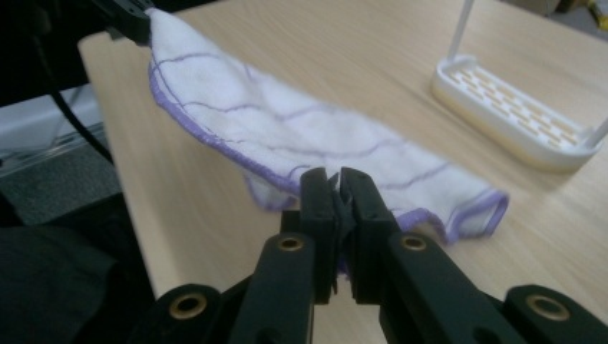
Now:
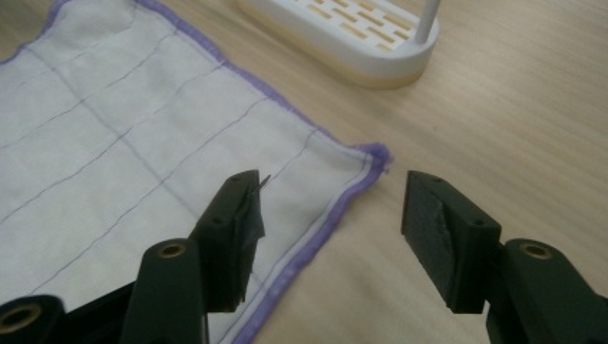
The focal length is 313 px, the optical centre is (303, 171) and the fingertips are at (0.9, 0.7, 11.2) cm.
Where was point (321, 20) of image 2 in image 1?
[503, 116]
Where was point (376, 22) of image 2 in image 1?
[545, 124]
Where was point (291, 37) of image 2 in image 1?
[476, 123]
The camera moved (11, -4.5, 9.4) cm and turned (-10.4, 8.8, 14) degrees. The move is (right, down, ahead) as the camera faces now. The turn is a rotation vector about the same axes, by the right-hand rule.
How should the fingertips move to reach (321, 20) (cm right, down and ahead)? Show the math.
In image 1: (503, 116)
Lens distortion: small
Without the rotation = (503, 116) rotated by (10.4, -8.8, -14) degrees = (426, 21)
Shift in x = 426 − 321 = 105 px
Pixels from centre = 426 − 303 = 123 px
Depth = (focal length × move right − pixels from centre × move ahead) / shift = (313 × 11 − 123 × 9.4) / 105 = (3443 − 1156.2) / 105 = 2286.8 / 105 = 21.8 cm
Right of the camera = (x − centre x) × depth / focal length = (321 − 303) × 21.8 / 313 = 1.3 cm
Down from the camera = (y − centre y) × depth / focal length = (20 − 171) × 21.8 / 313 = -10.5 cm
Offset = (right, down, depth) − fingertips = (1.3, -10.5, 21.8) − (0.9, 0.7, 11.2) = (0.4, -11.2, 10.6) cm
If I closed now, would that point be between the fingertips? no
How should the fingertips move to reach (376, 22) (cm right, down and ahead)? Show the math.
In image 1: (545, 124)
Lens distortion: small
Without the rotation = (545, 124) rotated by (10.4, -8.8, -14) degrees = (464, 21)
Shift in x = 464 − 376 = 88 px
Pixels from centre = 464 − 303 = 161 px
Depth = (focal length × move right − pixels from centre × move ahead) / shift = (313 × 11 − 161 × 9.4) / 88 = (3443 − 1513.4) / 88 = 1929.6 / 88 = 21.9 cm
Right of the camera ≈ 5.1 cm
Down from the camera ≈ -10.6 cm
Offset = (right, down, depth) − fingertips = (5.1, -10.6, 21.9) − (0.9, 0.7, 11.2) = (4.2, -11.3, 10.7) cm
If I closed now, would that point be between the fingertips? no
